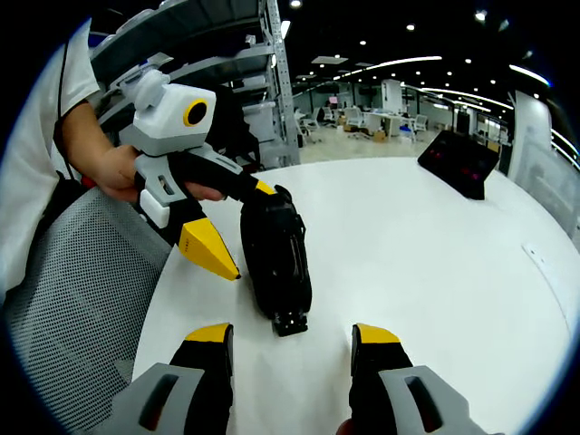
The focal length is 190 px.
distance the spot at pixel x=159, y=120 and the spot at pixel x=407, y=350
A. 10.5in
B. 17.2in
A
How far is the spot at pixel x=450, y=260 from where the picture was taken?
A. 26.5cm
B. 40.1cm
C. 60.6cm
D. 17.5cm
D
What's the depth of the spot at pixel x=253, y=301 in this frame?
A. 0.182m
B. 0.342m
A
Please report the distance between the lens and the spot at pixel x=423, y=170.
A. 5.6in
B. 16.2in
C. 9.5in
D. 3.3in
B
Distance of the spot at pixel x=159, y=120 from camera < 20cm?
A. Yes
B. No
A
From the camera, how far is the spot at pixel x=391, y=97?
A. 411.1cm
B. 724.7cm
A
